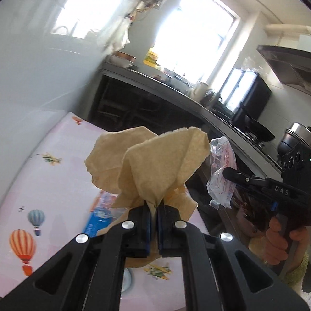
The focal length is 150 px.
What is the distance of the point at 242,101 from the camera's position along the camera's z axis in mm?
1153

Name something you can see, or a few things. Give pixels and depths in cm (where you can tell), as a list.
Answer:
- dark counter [175,88]
- blue packet [100,215]: 27.1 cm
- tan paper [151,163]: 10.0 cm
- clear wrapper [219,172]
- pink table [55,172]: 32.5 cm

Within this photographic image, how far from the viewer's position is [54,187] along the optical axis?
0.29 m

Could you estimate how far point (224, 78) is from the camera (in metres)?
1.48

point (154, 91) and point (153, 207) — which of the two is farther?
point (154, 91)

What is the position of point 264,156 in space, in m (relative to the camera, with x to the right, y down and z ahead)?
(0.537, 0.001, 0.577)

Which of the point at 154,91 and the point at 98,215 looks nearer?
the point at 98,215

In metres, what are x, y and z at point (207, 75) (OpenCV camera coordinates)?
(0.690, -1.063, 1.665)

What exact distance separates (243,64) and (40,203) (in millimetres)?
1972

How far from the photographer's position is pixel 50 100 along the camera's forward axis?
1.334 ft

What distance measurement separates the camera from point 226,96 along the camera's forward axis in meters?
1.50

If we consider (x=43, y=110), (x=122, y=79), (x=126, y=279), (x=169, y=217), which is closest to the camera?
(x=169, y=217)

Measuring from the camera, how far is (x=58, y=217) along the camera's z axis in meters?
0.24

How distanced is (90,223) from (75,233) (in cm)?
4.4

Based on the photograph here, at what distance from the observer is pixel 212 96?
5.150 ft

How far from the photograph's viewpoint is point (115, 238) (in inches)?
2.41

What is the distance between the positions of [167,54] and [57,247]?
1.98 metres

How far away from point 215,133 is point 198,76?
1.09 metres
